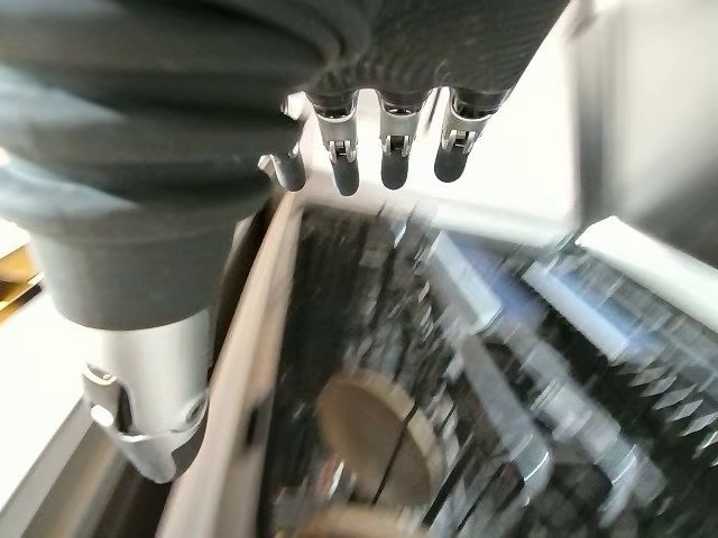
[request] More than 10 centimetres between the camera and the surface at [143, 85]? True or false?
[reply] False
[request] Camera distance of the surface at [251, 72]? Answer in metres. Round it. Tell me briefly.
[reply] The camera sees the surface at [251, 72] at a depth of 0.05 metres.
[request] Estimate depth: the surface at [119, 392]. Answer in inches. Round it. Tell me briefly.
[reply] Seen from the camera, the surface at [119, 392] lies at a depth of 3 inches.
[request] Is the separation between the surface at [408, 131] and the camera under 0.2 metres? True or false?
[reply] True
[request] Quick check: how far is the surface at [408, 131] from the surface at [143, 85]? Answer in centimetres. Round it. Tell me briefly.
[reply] A string stretched from the surface at [408, 131] to the surface at [143, 85] would measure 13 centimetres.
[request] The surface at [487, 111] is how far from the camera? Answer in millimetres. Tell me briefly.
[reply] The surface at [487, 111] has a depth from the camera of 118 millimetres.
